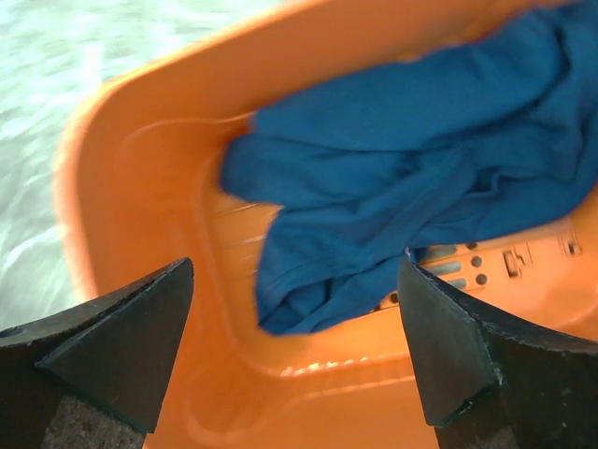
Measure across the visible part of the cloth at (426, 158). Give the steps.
True size ≈ 14.4 cm
Edge pixels: (394, 64), (455, 242)
Size in pixels = √((455 - 394)² + (242 - 64)²) = 188 px
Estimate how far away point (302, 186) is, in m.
0.302
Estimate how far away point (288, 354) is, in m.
0.360
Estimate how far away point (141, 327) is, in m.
0.104
